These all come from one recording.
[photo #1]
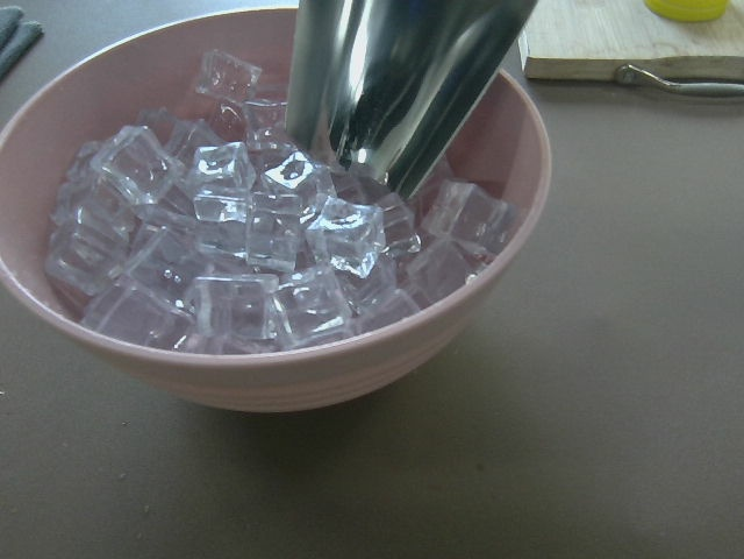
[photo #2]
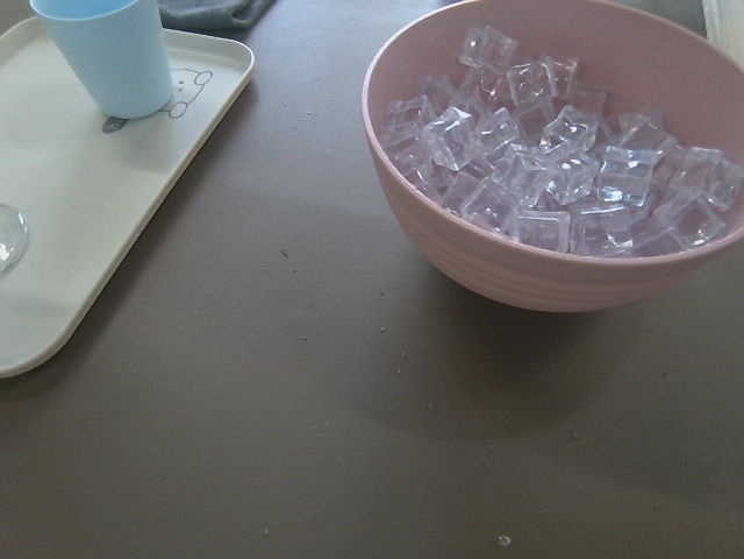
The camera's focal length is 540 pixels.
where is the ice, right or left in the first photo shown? Left
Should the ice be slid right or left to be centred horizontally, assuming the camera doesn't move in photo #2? Left
